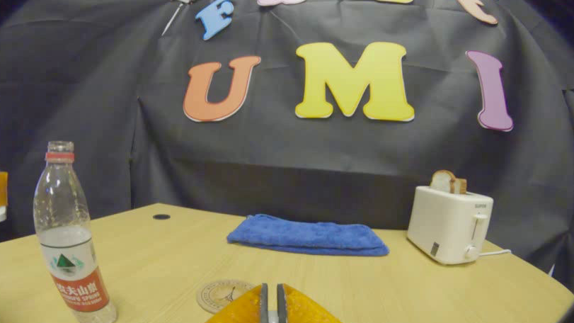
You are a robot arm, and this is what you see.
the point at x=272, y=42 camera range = 76 centimeters.
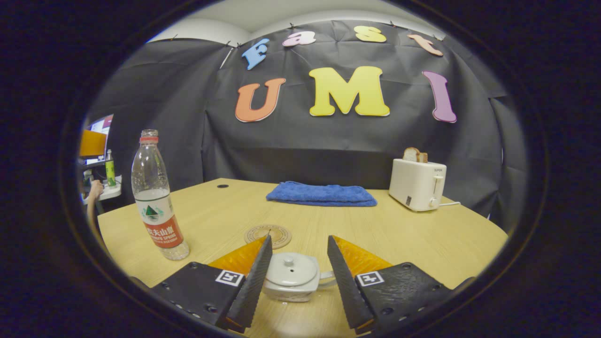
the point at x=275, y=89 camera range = 69 centimeters.
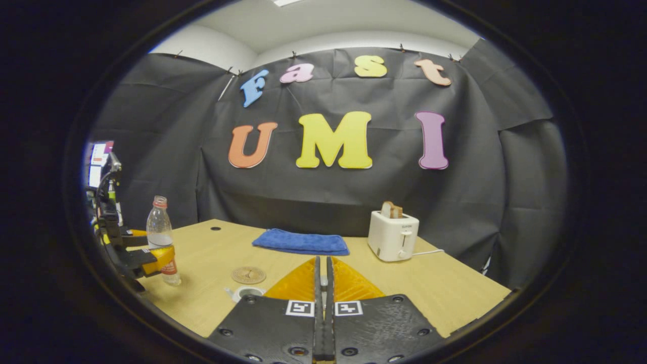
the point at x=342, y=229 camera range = 70 centimeters.
